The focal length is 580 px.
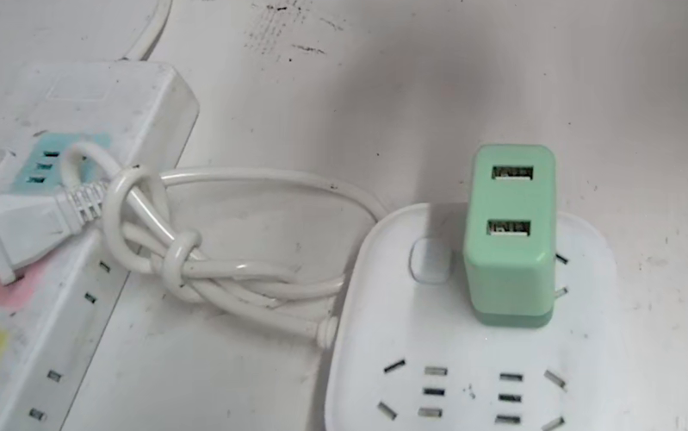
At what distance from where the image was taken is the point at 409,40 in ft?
1.041

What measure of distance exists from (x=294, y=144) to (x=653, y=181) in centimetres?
17.2

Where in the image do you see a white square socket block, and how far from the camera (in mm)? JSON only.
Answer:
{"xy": [471, 413], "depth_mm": 182}

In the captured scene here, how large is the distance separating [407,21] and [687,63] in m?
0.153

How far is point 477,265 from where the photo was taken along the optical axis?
0.161 m

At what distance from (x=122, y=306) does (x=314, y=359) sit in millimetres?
90

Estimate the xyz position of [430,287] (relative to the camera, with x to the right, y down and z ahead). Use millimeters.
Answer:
(32, 24, 209)

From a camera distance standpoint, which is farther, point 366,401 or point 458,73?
point 458,73

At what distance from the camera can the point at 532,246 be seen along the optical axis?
15.7 cm

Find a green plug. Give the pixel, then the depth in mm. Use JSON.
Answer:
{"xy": [511, 234], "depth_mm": 160}

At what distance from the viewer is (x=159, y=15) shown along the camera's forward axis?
365 millimetres

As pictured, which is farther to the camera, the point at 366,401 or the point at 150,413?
the point at 150,413

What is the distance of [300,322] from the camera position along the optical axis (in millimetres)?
231

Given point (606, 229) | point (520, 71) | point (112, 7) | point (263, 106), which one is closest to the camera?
point (606, 229)

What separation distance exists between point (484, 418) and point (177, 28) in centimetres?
28.1

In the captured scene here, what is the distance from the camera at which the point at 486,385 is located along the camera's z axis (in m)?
0.185

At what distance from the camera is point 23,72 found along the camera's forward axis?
32.5 cm

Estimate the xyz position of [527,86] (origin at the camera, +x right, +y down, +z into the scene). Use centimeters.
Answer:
(9.3, -6.1, 28.1)

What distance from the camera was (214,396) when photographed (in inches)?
9.66
